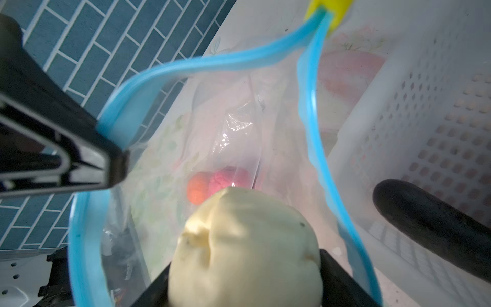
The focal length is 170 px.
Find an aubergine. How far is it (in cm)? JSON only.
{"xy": [437, 226], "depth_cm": 14.5}
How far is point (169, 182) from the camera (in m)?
0.425
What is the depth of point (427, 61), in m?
0.149
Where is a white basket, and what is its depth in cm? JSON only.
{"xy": [415, 134], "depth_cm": 20.0}
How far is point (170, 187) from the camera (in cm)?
41.8
